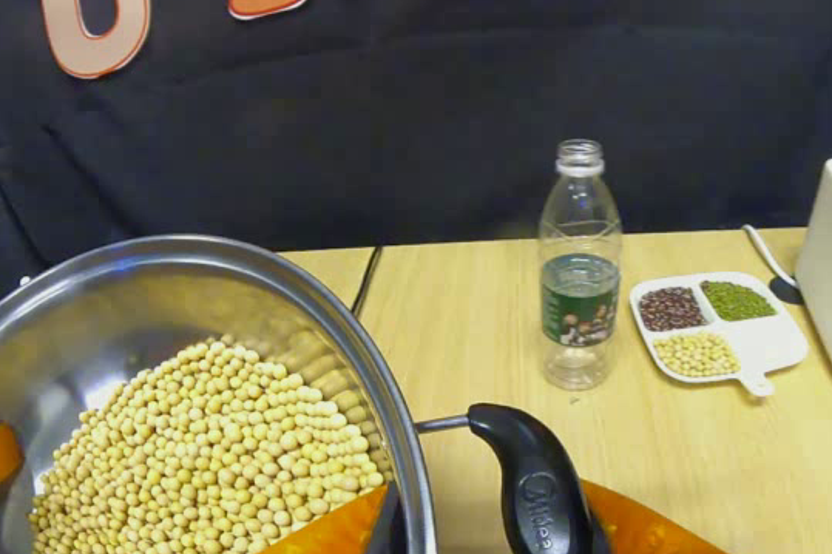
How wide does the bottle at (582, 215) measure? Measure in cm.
I'd put it at 5.5 cm.
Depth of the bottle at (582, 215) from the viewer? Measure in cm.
Depth: 32.2 cm.
